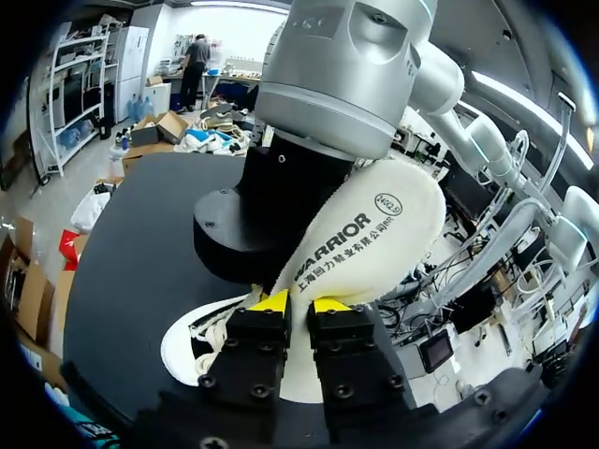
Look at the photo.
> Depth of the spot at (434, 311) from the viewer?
That's 87.2 cm.
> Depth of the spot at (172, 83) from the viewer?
That's 268.0 cm.
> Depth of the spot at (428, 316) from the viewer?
That's 90.7 cm.
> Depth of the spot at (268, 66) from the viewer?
That's 9.0 cm.
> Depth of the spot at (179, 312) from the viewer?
That's 26.4 cm.
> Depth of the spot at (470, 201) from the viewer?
That's 110.6 cm.
